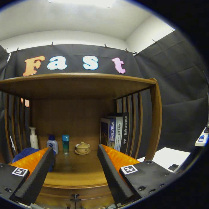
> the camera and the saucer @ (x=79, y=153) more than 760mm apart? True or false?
false
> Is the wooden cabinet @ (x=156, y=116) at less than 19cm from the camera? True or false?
false
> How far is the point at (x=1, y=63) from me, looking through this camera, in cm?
54cm
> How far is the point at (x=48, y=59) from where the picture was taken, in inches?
35in
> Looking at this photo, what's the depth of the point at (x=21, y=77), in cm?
18cm
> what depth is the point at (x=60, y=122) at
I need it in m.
0.52m
